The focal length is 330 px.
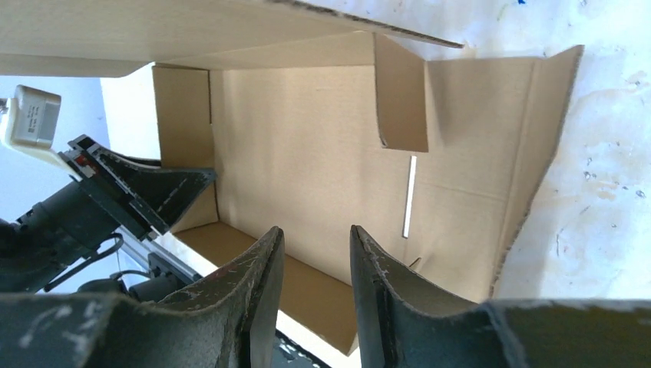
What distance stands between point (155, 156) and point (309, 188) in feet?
1.105

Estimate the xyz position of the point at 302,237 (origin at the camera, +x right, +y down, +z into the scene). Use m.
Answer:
(-0.022, 0.048, 0.312)

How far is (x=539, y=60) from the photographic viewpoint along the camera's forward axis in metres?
0.167

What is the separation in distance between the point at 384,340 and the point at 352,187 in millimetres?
196

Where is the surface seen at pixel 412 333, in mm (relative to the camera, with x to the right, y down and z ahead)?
(13, 22, 48)

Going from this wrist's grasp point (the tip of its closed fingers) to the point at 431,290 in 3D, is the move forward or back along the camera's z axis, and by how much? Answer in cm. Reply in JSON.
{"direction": "back", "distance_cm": 6.9}

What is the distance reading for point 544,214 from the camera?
17.8cm

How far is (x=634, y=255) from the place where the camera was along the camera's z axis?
6.16 inches

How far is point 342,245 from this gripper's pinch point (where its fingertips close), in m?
0.135

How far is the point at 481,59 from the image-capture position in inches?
7.27

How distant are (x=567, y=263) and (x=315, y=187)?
0.184m

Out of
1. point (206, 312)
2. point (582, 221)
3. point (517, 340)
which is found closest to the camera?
point (517, 340)

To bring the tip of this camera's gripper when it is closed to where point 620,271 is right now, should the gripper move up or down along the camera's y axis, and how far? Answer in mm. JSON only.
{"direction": "down", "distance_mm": 21}

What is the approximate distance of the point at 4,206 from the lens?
0.589 meters

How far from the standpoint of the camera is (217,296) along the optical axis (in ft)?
0.239

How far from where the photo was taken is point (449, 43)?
192 mm

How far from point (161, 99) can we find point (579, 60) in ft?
1.088

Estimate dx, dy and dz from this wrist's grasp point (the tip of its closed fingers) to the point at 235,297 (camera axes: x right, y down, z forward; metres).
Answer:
(-0.016, 0.004, -0.076)

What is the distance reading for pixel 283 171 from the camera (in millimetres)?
312

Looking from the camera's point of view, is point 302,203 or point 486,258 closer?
point 486,258

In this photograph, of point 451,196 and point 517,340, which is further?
point 451,196

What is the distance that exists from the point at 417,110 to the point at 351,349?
156mm

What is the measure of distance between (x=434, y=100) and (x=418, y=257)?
108 millimetres

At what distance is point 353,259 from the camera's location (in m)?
0.135

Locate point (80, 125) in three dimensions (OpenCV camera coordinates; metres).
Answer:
(-0.480, -0.119, 0.641)

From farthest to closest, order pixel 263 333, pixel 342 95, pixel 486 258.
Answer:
1. pixel 342 95
2. pixel 486 258
3. pixel 263 333
